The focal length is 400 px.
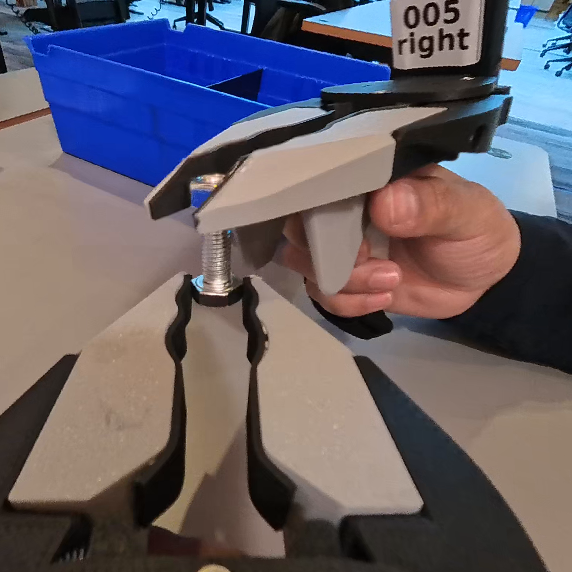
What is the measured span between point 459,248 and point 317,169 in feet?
0.368

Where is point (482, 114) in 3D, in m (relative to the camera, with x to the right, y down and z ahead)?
(0.061, -0.054, 0.147)

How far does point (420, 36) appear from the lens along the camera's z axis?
0.658 feet

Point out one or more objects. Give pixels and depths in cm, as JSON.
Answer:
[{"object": "blue plastic bin", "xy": [155, 108], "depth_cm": 32.2}, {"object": "silver bolt", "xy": [217, 257], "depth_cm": 12.5}, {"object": "small silver hex nut", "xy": [215, 291], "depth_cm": 12.9}, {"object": "dark divider", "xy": [239, 82], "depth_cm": 43.6}]

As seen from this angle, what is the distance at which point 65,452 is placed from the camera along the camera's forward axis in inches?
2.49

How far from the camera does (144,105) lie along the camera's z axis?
1.061ft

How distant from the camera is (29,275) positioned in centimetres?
25.3

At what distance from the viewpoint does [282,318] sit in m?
0.108

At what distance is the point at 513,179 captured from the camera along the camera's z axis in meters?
0.551

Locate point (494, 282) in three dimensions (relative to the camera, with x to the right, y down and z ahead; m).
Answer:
(0.106, 0.001, 0.234)

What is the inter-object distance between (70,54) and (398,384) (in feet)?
1.187

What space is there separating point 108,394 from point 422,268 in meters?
0.185

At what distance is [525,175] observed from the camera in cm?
56.6

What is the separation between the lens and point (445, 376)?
0.263 meters
